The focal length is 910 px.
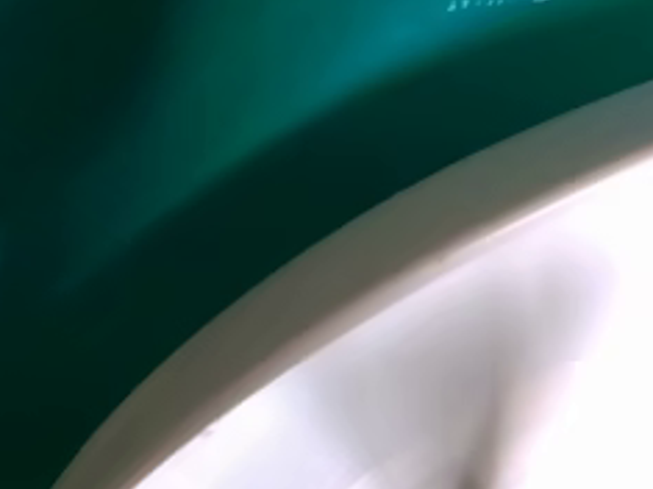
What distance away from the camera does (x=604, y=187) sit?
3.24 inches

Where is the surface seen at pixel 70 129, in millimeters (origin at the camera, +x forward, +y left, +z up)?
(73, 21, 10)

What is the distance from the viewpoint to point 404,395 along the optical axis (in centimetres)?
8.9

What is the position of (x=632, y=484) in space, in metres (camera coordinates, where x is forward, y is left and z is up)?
(0.106, -0.032, -0.026)

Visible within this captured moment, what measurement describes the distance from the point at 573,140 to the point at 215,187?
0.030 metres

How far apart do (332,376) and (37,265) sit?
0.096 ft

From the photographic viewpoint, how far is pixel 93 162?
2.94 inches

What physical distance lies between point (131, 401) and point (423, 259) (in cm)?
3.1

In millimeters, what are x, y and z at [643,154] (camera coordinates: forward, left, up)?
(81, -25, 7)

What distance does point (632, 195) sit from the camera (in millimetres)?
85

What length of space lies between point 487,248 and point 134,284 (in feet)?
0.103

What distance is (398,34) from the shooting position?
7.4 cm

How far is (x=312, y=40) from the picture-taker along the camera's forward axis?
0.073 m

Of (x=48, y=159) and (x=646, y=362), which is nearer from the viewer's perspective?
(x=48, y=159)

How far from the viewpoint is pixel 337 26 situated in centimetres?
7.3

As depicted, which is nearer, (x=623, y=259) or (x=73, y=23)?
(x=73, y=23)

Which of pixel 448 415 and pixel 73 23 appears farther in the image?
pixel 448 415

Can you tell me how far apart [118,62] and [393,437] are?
4.6 cm

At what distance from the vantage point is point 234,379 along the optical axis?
0.268 ft

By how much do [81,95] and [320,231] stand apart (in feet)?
0.081

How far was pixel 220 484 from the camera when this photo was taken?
0.292ft
